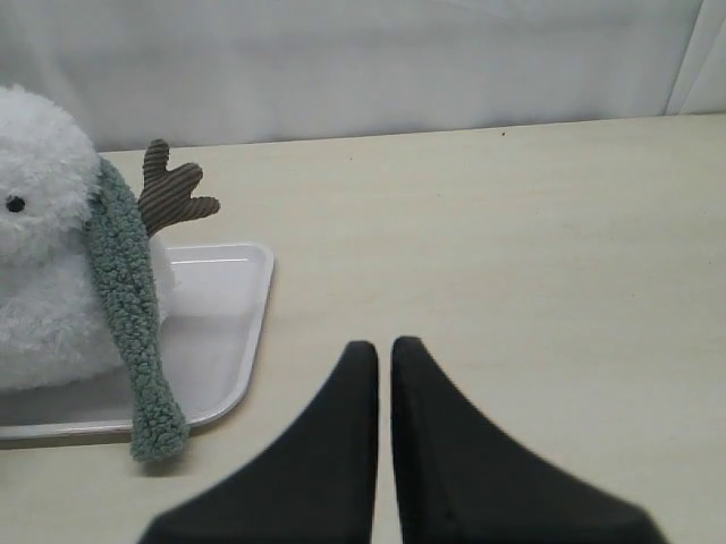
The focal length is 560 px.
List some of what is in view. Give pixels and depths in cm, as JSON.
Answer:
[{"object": "snowman", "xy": [40, 261], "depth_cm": 31.0}, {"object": "tray", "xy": [233, 329], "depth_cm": 41.1}]

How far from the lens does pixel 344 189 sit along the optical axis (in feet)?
1.91

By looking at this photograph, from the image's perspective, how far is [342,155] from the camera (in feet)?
2.15

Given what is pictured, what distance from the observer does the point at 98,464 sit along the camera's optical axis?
322mm

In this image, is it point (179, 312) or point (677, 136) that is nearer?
point (179, 312)

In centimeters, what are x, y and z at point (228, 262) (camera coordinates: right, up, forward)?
(-11.5, -1.1, 48.4)

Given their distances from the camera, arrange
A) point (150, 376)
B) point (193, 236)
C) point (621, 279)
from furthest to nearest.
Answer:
point (193, 236) → point (621, 279) → point (150, 376)

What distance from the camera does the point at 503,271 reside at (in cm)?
44.8

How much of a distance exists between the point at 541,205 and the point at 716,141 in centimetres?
24.7

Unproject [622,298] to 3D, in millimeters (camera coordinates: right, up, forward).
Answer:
(190, -36, 411)

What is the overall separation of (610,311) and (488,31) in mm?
375

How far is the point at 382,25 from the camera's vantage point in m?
0.63

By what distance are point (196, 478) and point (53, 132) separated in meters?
0.21

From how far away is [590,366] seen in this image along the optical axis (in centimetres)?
35.8

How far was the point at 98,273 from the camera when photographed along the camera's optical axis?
1.043 ft

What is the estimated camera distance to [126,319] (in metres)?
0.32

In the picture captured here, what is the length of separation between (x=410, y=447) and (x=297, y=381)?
28.9 centimetres

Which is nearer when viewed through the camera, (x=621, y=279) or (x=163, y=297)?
(x=163, y=297)
